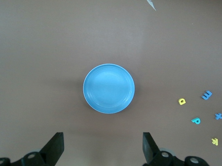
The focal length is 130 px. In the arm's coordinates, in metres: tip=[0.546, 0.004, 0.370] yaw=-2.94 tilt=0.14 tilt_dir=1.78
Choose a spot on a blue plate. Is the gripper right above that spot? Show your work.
Blue plate: pixel (109, 88)
Where the gripper would land: (109, 78)
Error right in the image ≈ -0.002 m
Error up in the image ≈ -0.038 m
Image right, in the arm's axes = (cos(yaw), sin(yaw)) = (cos(-2.94), sin(-2.94)) = (-0.980, -0.200)
Image up, in the arm's axes = (-sin(yaw), cos(yaw)) = (0.200, -0.980)
Move = error right × image right + error up × image up = -0.002 × (-0.980, -0.200) + (-0.038) × (0.200, -0.980) = (-0.006, 0.038) m
Goal = tip + move = (0.546, 0.004) + (-0.006, 0.038) = (0.540, 0.042) m
Distance to move = √((-0.006)² + 0.038²) = 0.038 m
Lined up (within 0.02 m)? 0.038 ≥ 0.02, so no
